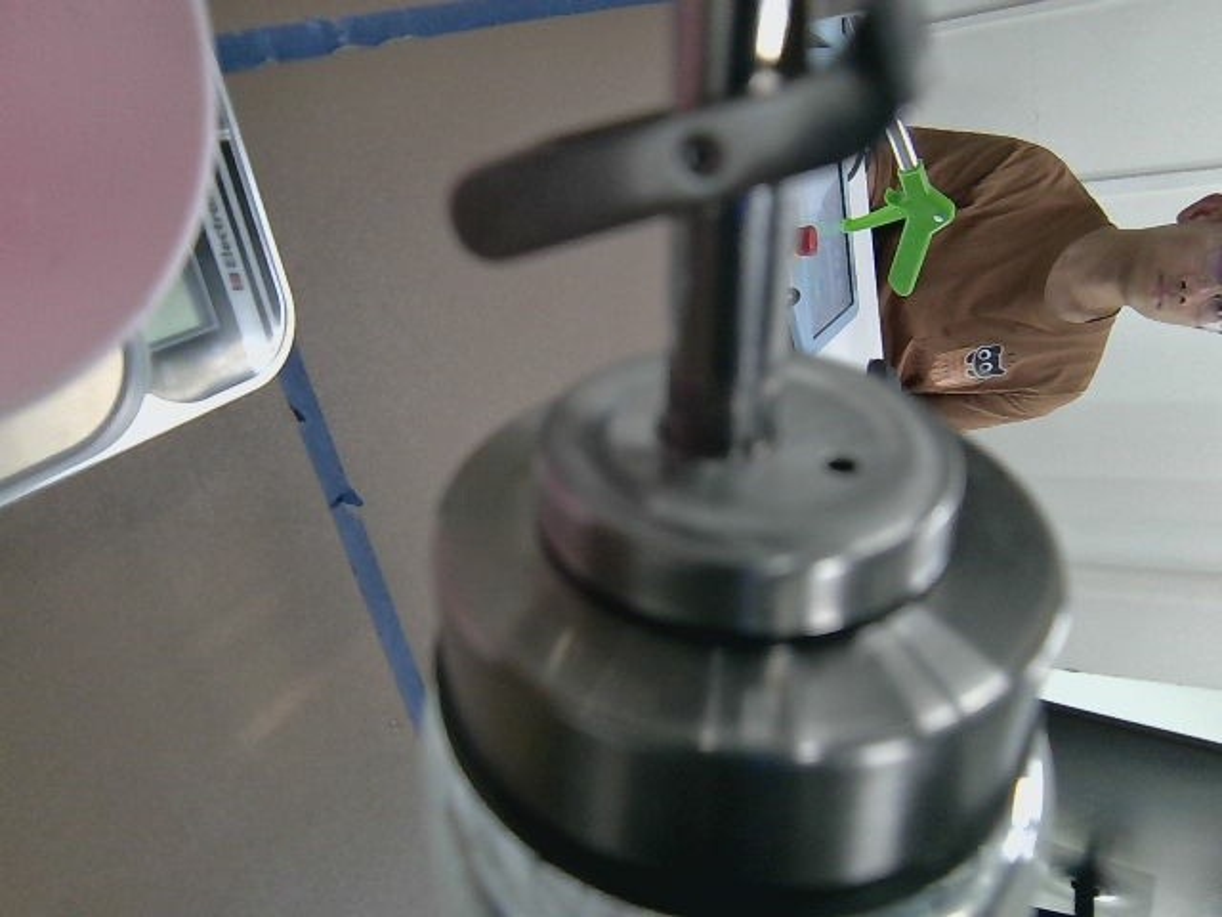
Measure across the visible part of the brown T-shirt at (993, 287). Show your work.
Real span ≈ 45.5 cm
Edge pixels: (990, 137), (996, 423)
Apparent span = sqrt((996 - 990)^2 + (423 - 137)^2) = 286 px
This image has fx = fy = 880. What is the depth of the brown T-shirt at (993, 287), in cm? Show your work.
Depth = focal length * real span / apparent span = 880 * 45.5 / 286 = 140.0 cm
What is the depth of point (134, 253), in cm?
9.5
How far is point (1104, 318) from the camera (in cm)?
138.8
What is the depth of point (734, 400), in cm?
12.7
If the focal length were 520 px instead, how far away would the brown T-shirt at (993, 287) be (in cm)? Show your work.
Depth = focal length * real span / apparent span = 520 * 45.5 / 286 = 82.7 cm
